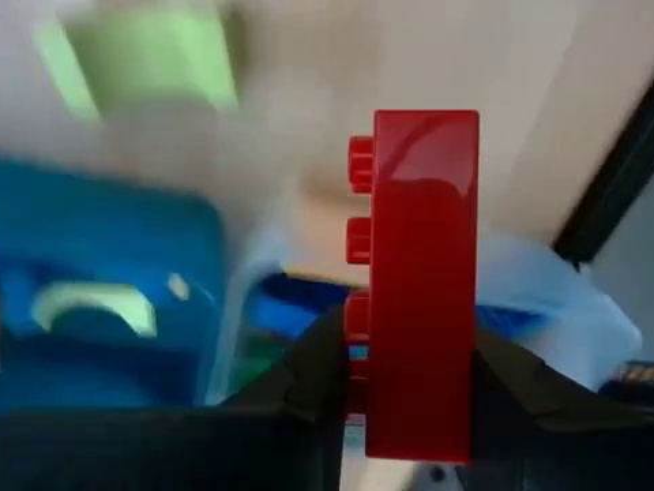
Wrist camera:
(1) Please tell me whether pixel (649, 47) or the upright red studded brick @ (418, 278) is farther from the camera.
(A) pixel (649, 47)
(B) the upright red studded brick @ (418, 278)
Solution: (A) pixel (649, 47)
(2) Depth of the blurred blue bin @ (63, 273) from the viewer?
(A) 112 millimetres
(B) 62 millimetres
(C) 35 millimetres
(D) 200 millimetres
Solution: (D) 200 millimetres
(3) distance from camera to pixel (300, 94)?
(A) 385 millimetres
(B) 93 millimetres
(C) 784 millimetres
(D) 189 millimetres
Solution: (D) 189 millimetres
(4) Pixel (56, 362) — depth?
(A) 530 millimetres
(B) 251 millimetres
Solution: (B) 251 millimetres
